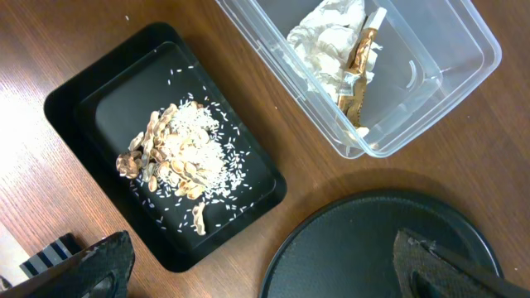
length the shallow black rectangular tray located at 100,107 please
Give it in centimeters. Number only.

28

